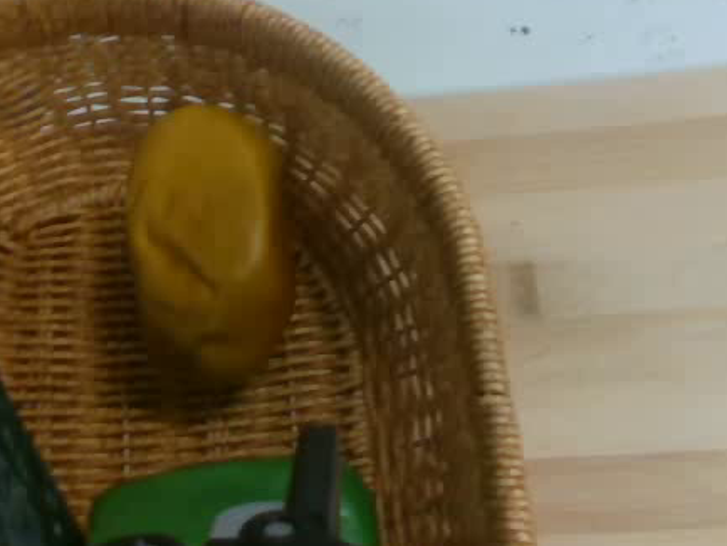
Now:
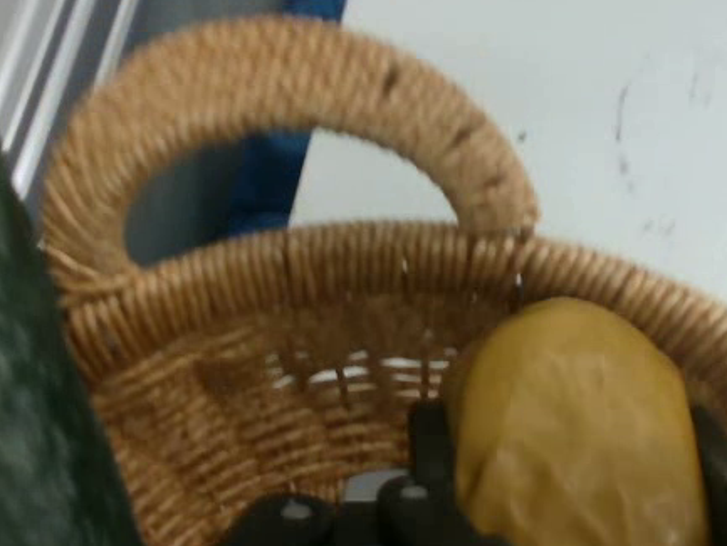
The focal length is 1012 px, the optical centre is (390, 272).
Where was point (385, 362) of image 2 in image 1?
[121, 99]
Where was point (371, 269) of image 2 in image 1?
[84, 10]
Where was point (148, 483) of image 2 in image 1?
out of view
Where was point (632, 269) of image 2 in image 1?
[249, 2]
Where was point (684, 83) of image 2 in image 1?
out of view
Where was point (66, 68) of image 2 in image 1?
out of view
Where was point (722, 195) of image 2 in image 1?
out of view
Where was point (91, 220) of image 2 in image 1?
out of view
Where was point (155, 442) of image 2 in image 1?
out of view
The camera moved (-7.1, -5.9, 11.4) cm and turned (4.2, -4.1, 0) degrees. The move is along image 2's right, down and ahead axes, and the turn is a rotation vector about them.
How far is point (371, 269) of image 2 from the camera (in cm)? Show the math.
Same point in image 1: (84, 10)
Lens distortion: small
Without the rotation = (84, 10) rotated by (-4.2, 4.1, 0) degrees = (166, 92)
Shift in x = 166 - 371 = -205 px
Pixels from centre = 166 - 390 = -224 px
Depth = (focal length * move right - pixels from centre * move ahead) / shift = (1012 * (-7.1) - (-224) * 11.4) / (-205) = (-7185.2 - (-2553.6)) / (-205) = -4631.6 / (-205) = 22.6 cm
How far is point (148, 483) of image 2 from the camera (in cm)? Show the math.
Same point in image 1: out of view, so can't triangulate
Depth by eye ~ 27.3 cm
